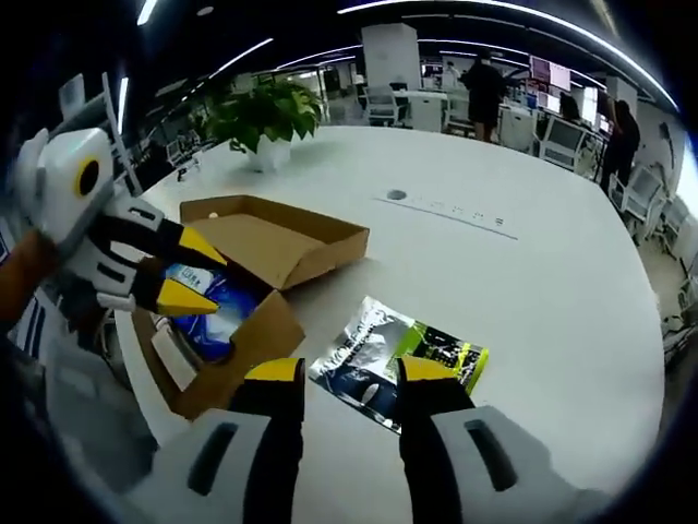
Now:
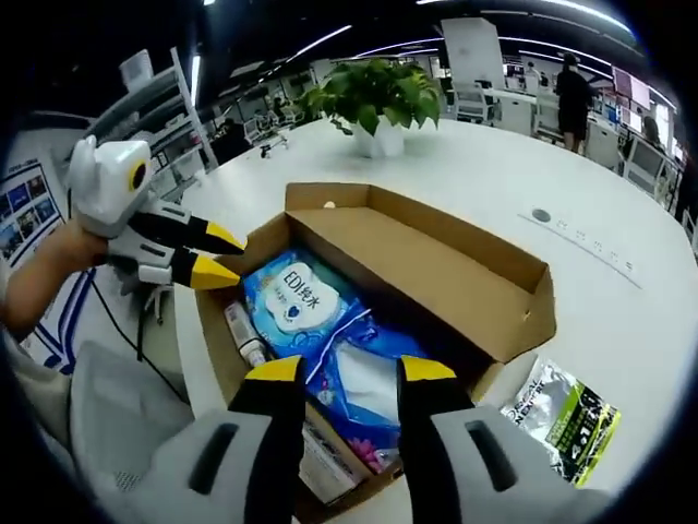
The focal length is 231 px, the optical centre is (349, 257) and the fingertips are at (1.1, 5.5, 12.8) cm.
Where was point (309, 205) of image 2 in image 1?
[197, 217]
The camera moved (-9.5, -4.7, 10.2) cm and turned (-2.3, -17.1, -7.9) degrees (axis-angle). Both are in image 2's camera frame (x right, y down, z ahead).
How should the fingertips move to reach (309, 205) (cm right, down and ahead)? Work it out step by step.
In image 1: (197, 217)
Lens distortion: too large to triangulate
Estimated depth ≈ 31.9 cm
Right of the camera ≈ -5.8 cm
Down from the camera ≈ -7.4 cm
From the fingertips = (right, down, depth) − fingertips = (-5.8, -7.4, 31.9) − (1.1, 5.5, 12.8) = (-6.9, -12.9, 19.1) cm
Between the fingers? no
